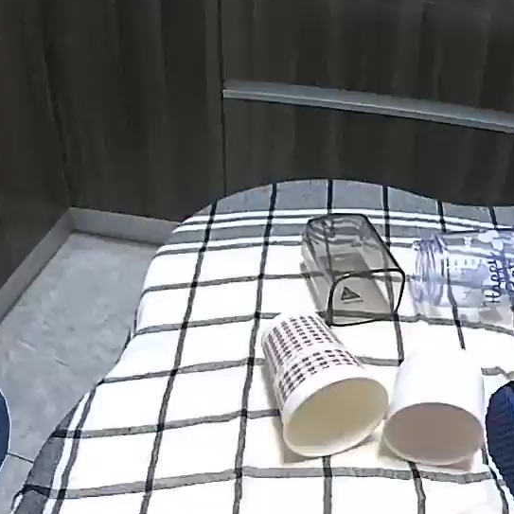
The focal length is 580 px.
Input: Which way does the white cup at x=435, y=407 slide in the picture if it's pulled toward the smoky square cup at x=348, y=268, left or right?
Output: Left.
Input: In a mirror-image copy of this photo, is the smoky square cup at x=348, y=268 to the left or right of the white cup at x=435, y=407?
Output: Right.
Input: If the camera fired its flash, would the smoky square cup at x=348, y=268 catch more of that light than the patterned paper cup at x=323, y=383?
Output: No.
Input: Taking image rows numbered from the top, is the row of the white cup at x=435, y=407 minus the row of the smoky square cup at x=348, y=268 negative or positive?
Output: Positive.
